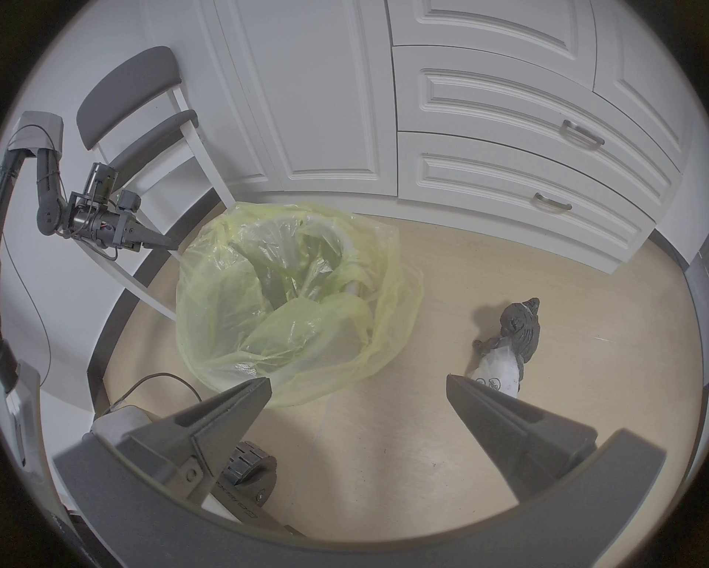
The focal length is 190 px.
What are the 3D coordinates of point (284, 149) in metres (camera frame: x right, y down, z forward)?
(-0.206, -0.399, 0.478)

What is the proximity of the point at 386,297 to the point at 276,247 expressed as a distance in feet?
0.564

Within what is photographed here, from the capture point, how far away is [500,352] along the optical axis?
0.267 metres

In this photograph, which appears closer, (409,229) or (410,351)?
(410,351)

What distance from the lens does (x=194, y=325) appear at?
15.6 cm

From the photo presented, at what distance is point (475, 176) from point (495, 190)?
65 millimetres

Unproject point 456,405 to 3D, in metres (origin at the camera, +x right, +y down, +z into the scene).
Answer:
(0.050, 0.059, 0.077)

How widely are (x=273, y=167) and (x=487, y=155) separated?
0.610 metres

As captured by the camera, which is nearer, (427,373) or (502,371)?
(502,371)

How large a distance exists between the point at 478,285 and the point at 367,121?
459 millimetres

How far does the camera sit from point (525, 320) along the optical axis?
0.788ft

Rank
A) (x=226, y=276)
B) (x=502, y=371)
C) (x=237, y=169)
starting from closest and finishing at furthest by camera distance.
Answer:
1. (x=226, y=276)
2. (x=502, y=371)
3. (x=237, y=169)

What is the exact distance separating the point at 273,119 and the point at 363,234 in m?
0.498

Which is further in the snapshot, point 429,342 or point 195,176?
point 195,176

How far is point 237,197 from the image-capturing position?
0.734m

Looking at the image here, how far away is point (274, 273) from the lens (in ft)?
0.863

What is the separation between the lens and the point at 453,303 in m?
0.395

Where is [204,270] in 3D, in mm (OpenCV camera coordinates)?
(-171, -15, 185)

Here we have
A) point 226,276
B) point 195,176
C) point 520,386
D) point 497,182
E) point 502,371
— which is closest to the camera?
point 226,276

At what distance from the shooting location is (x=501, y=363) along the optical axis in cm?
24.9

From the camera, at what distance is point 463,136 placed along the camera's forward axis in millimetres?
305

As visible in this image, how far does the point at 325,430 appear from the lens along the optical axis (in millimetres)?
294

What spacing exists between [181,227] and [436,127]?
44.44 inches
